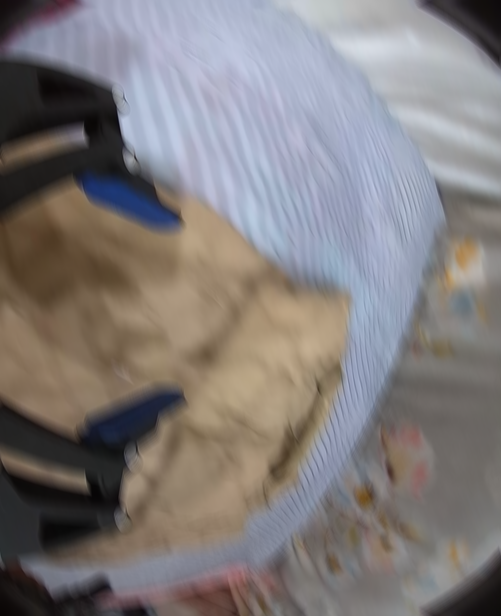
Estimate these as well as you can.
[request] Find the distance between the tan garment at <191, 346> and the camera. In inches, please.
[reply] Roughly 8 inches
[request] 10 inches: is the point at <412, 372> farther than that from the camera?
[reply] Yes
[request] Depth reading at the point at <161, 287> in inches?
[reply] Roughly 7 inches
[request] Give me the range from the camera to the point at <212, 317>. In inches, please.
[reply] Roughly 8 inches
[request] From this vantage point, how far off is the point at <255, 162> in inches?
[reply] Roughly 9 inches
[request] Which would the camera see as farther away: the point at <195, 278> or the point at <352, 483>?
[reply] The point at <352, 483>
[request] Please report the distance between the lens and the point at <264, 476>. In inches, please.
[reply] Roughly 12 inches
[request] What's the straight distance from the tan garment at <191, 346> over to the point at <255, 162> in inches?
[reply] Roughly 8 inches
